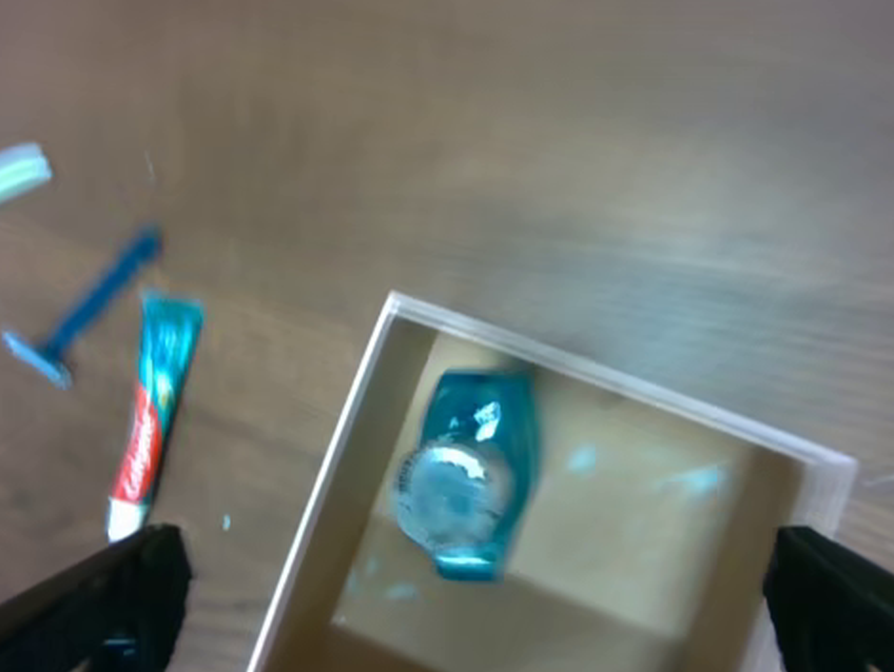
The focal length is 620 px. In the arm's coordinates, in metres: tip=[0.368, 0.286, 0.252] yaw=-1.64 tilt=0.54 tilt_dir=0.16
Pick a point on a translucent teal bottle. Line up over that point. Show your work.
Translucent teal bottle: at (466, 476)
Where the gripper would land: (506, 486)
Gap right in the image ≈ -0.010 m
Gap up in the image ≈ 0.002 m
Image right, in the arm's axes = (cos(yaw), sin(yaw)) = (cos(-1.64), sin(-1.64)) = (-0.069, -0.998)
Image up, in the arm's axes = (-sin(yaw), cos(yaw)) = (0.998, -0.069)
Move = gap right · image right + gap up · image up = -0.010 · (-0.069, -0.998) + 0.002 · (0.998, -0.069) = (0.003, 0.010) m
New position = tip + move = (0.368, 0.286) + (0.003, 0.010) = (0.371, 0.296) m
Distance to move = √(0.003² + 0.010²) = 0.010 m
Lined up before moving (within 0.02 m)? 0.010 < 0.02, so yes
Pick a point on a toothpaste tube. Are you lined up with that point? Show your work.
Toothpaste tube: at (172, 315)
Where the gripper would land: (506, 486)
Gap right in the image ≈ -0.214 m
Gap up in the image ≈ 0.071 m
Image right, in the arm's axes = (cos(yaw), sin(yaw)) = (cos(-1.64), sin(-1.64)) = (-0.069, -0.998)
Image up, in the arm's axes = (-sin(yaw), cos(yaw)) = (0.998, -0.069)
Move = gap right · image right + gap up · image up = -0.214 · (-0.069, -0.998) + 0.071 · (0.998, -0.069) = (0.086, 0.209) m
New position = tip + move = (0.368, 0.286) + (0.086, 0.209) = (0.454, 0.495) m
Distance to move = √(0.086² + 0.209²) = 0.226 m
Lined up (within 0.02 m)? 0.226 ≥ 0.02, so no
